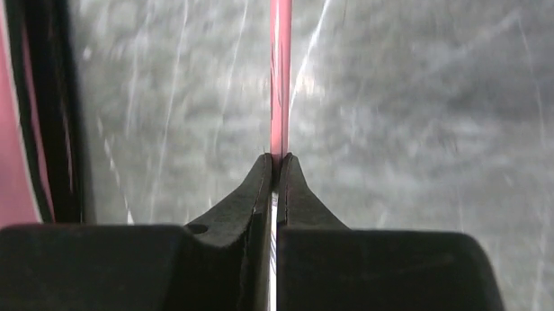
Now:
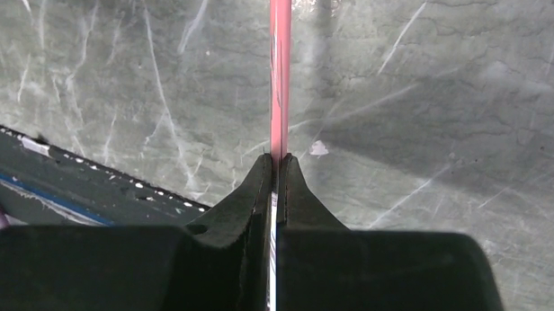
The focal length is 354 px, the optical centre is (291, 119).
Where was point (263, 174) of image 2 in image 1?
on the gripper
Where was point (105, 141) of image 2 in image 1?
hidden
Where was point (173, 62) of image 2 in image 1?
hidden
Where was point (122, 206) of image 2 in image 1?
out of view
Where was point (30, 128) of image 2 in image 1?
hidden
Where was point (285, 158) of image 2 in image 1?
on the gripper
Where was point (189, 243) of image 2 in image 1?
on the gripper
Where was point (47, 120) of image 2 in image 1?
hidden
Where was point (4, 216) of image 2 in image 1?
out of view
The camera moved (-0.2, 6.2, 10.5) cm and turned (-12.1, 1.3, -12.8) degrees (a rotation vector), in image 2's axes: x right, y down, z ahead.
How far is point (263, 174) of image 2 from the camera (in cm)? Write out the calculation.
In image 1: it moves with the camera, so can't triangulate
Depth by eye: about 11.7 cm
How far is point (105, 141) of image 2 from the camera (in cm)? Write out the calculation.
In image 1: hidden, so can't triangulate
Depth by eye: about 22.9 cm
